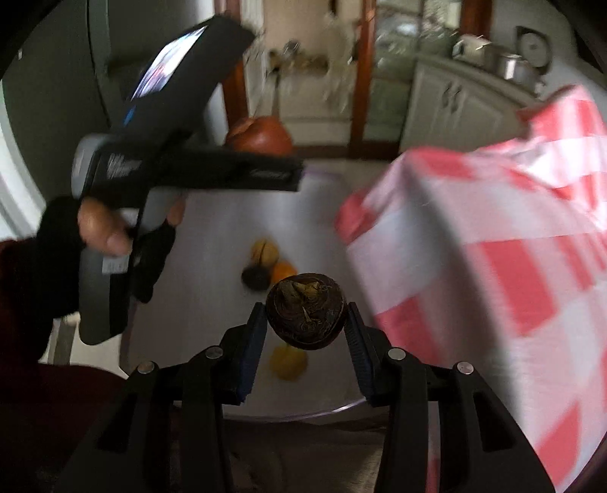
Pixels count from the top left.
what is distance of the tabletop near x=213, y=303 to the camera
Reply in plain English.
Approximately 325 mm.

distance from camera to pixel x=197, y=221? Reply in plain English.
Approximately 416 mm.

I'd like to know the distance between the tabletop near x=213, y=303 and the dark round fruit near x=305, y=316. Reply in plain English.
It comes to 257 mm.

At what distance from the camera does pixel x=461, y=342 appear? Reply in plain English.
It's about 90 mm away.

